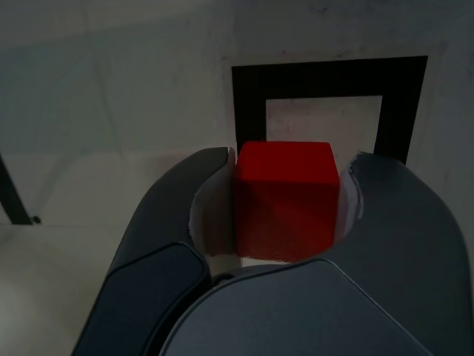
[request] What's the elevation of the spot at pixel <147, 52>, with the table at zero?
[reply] 0 centimetres.
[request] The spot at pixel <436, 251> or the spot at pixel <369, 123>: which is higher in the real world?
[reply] The spot at pixel <436, 251>.
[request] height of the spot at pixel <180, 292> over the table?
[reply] 12 centimetres.
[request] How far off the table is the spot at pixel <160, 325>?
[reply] 13 centimetres.
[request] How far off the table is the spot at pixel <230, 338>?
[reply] 13 centimetres.
